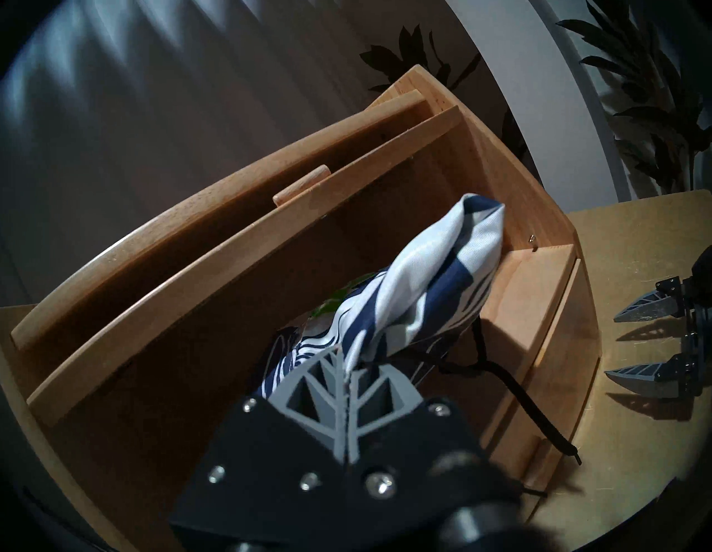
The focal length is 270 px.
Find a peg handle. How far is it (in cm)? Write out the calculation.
Pixel: (300, 189)
Opposite edges: (274, 203), (328, 168)
Size in the image = sqrt((328 - 274)^2 + (203 - 168)^2) = 64 px
Actual size: about 4.1 cm
Depth = focal length * actual size / size in the image = 270 * 4.1 / 64 = 17.3 cm
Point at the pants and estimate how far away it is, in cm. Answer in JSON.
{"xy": [422, 278], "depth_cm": 11.2}
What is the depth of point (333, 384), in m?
0.094
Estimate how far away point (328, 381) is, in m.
0.097
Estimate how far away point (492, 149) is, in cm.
24.3
